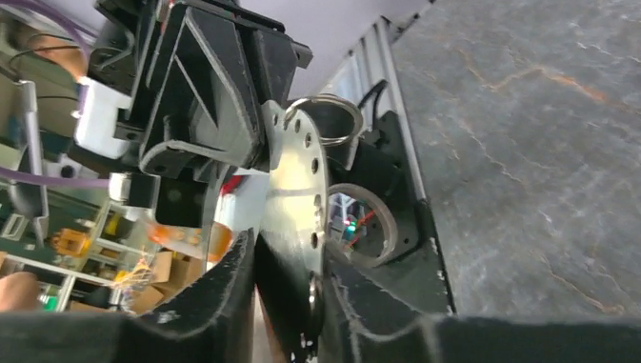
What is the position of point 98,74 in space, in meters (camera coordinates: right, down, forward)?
(-0.173, -0.083, 0.309)

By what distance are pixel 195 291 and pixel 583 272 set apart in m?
0.287

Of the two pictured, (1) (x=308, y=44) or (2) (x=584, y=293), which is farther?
(1) (x=308, y=44)

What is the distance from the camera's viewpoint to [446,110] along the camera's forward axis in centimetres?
45.8

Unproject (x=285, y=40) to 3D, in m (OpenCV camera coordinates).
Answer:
(-0.017, -0.067, 0.196)

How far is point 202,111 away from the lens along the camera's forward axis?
0.621 ft

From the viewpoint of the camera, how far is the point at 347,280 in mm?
96

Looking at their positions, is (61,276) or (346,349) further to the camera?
(61,276)

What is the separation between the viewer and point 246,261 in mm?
110

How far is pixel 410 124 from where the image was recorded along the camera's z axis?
1.641 ft

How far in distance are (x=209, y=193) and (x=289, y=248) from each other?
0.511 ft

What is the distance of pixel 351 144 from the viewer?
40.5 centimetres

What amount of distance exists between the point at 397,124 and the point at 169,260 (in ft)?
9.737

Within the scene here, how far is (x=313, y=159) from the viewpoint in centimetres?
11.5

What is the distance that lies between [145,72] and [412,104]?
367 millimetres

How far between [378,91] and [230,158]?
457 mm

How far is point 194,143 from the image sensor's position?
19.3 cm

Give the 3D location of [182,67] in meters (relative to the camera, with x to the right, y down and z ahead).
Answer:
(-0.062, -0.051, 0.182)

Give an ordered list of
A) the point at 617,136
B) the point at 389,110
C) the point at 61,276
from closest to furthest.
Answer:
the point at 617,136, the point at 389,110, the point at 61,276

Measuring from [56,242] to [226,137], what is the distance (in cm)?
433.8

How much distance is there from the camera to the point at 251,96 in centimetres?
15.2

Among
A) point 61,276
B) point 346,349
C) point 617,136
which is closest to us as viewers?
point 346,349

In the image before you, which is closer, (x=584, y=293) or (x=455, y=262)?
(x=584, y=293)
